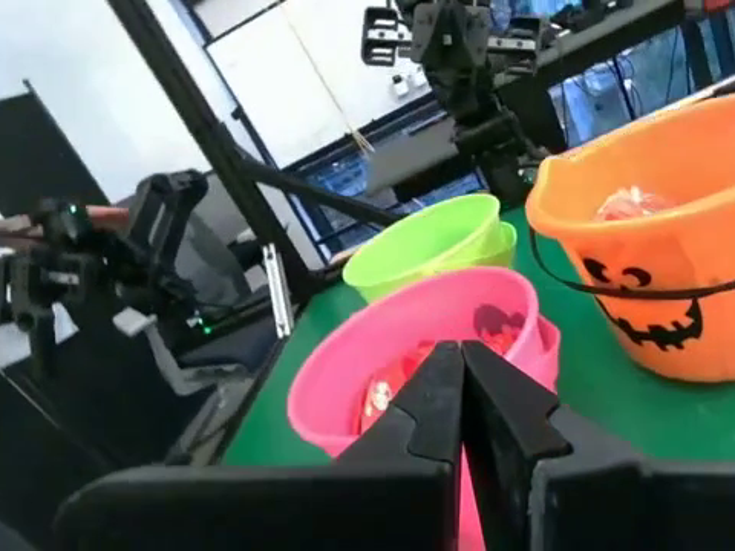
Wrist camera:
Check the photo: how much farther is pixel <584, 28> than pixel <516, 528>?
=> 99.4 cm.
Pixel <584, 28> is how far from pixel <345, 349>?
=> 106.3 cm.
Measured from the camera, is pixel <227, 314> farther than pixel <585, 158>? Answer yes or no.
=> Yes.
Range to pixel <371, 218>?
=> 76.3 cm.
